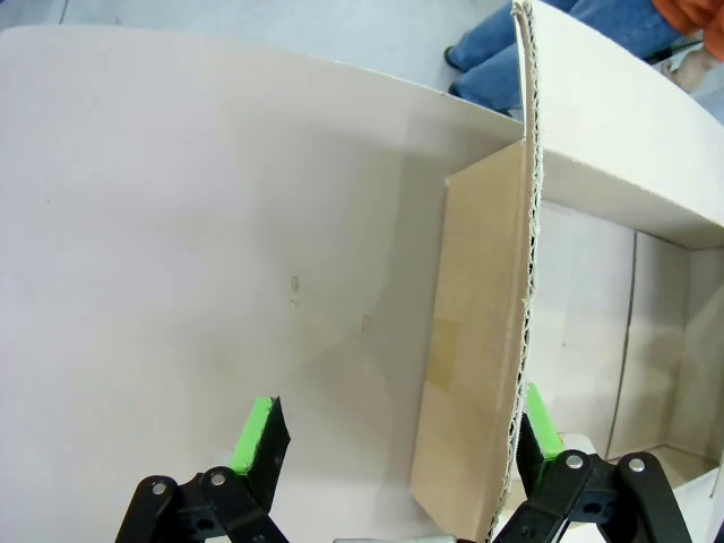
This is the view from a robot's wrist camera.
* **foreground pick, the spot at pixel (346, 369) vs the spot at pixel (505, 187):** the spot at pixel (505, 187)
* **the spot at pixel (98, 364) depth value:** 238 mm
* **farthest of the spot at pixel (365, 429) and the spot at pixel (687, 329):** the spot at pixel (687, 329)
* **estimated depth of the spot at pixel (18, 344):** 221 mm
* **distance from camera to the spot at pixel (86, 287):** 237 mm
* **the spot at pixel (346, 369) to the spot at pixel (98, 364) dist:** 176 mm
